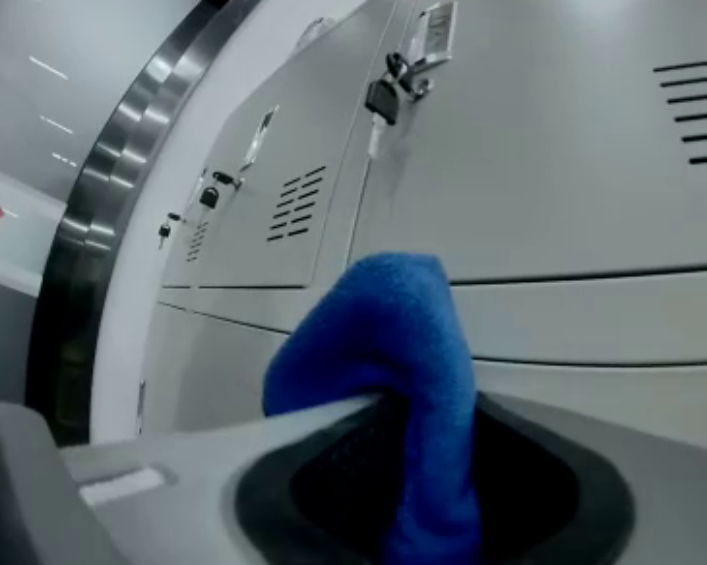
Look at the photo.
The real-world distance between pixel (x=636, y=242) and pixel (x=593, y=186) is approximately 3 cm.
The real-world distance between the cloth at pixel (x=438, y=444) and the door at pixel (x=630, y=376) is approximately 7 cm.
The real-world distance between pixel (x=651, y=358) and pixel (x=215, y=329) is approximately 34 cm.
The real-world distance between pixel (x=192, y=53) and pixel (x=483, y=223) is approximately 96 cm.
In camera coordinates, pixel (x=704, y=155) has a depth of 5 cm.
For pixel (x=192, y=53) versus the cloth at pixel (x=438, y=444), the deeper object is pixel (x=192, y=53).
Behind the door at pixel (x=630, y=376), at a greater camera distance, sits pixel (x=215, y=329), by 24 cm.
